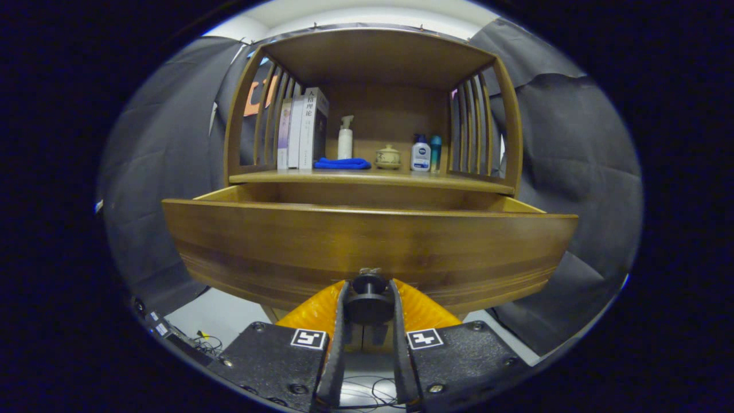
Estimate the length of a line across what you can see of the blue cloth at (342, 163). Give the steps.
Actual size ≈ 14.4 cm
Endpoints: (315, 163), (370, 164)
Size in pixels = sqrt((370 - 315)^2 + (164 - 163)^2) = 55 px
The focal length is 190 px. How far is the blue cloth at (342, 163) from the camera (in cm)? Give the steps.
Depth = focal length * actual size / size in pixels = 190 * 14.4 / 55 = 49.7 cm
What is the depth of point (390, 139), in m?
0.566
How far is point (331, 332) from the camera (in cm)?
7.1
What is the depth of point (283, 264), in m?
0.137
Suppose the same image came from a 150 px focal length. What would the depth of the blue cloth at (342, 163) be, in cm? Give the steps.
Depth = focal length * actual size / size in pixels = 150 * 14.4 / 55 = 39.3 cm
